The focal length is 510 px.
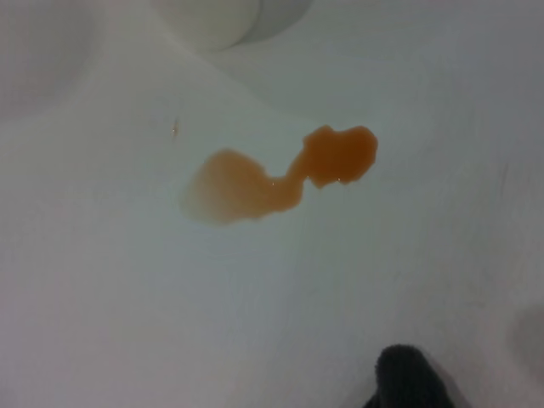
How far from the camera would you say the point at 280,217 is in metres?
0.228

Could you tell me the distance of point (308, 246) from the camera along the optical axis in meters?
0.222

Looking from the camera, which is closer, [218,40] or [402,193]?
[402,193]

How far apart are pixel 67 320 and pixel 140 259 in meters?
0.040

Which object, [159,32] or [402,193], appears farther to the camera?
[159,32]

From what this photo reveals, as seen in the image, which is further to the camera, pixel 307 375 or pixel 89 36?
pixel 89 36

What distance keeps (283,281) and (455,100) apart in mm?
112

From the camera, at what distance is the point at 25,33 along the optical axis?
292 millimetres

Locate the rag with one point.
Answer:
(408,379)

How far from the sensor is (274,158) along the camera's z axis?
0.238 m

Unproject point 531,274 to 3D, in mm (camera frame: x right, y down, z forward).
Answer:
(99, 27, 203)

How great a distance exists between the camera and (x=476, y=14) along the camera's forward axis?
0.248 metres

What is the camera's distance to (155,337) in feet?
0.717

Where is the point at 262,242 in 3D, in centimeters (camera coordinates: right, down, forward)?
(-0.7, 1.6, 22.6)

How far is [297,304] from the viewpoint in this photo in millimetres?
214

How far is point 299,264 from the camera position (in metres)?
0.219

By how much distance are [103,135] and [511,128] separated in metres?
0.191

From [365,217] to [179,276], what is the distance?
0.279 feet
